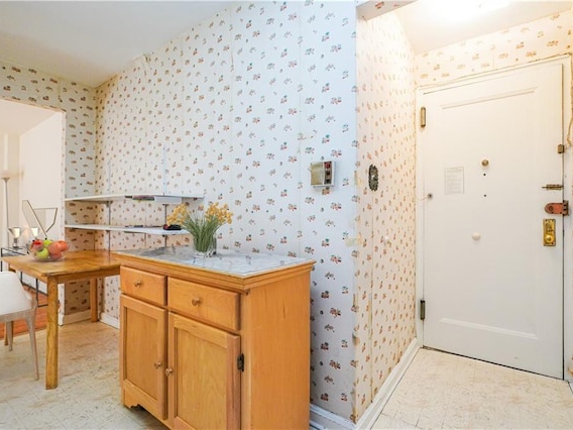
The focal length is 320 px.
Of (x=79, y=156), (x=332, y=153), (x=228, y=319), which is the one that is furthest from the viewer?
(x=79, y=156)

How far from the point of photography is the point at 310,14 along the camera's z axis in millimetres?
1676

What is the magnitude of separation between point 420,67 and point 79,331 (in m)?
3.77

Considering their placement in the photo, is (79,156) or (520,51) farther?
(79,156)

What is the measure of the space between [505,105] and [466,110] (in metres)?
0.24

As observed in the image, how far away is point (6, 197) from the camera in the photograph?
17.3 feet

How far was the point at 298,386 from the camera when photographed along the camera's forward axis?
141cm

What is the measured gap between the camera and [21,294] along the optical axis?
211cm

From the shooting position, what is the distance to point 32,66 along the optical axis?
118 inches

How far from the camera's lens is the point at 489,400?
70.5 inches

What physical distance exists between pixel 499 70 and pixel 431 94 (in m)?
0.45

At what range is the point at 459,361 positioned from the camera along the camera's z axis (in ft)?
7.39

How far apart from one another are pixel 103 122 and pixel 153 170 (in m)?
1.15

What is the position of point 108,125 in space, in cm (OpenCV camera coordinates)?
(-181, -91, 330)

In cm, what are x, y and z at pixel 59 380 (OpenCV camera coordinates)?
(-147, 107, 211)

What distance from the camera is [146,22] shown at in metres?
2.32

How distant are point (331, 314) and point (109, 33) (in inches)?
101

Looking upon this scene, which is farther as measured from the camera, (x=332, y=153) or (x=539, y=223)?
(x=539, y=223)

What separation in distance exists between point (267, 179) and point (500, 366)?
203cm

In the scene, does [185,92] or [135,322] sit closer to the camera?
[135,322]

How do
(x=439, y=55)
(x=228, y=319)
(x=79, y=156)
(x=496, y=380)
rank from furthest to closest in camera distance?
(x=79, y=156) → (x=439, y=55) → (x=496, y=380) → (x=228, y=319)

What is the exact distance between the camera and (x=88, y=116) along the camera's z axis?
3428mm

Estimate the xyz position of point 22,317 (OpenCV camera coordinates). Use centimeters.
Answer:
(-171, 66, 211)
